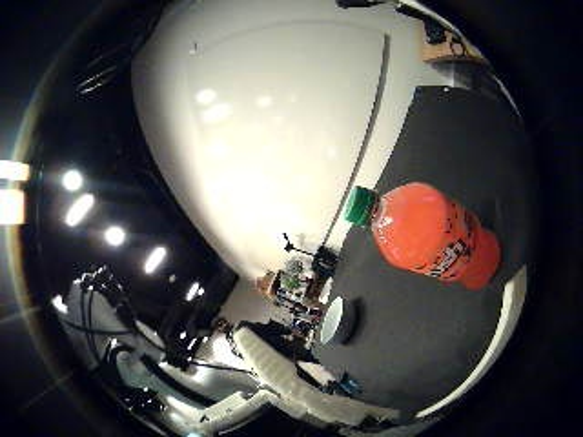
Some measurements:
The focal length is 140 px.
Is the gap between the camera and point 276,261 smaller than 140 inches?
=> yes
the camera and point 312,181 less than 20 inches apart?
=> no
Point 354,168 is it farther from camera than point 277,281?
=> no
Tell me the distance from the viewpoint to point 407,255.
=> 2.9 inches or so.
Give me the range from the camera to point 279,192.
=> I'd estimate 45.0 inches.
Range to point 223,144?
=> Close to 39.9 inches.
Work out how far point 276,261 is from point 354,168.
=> Looks like 78.0 inches.
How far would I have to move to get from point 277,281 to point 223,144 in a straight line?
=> Straight line: 97.8 inches.
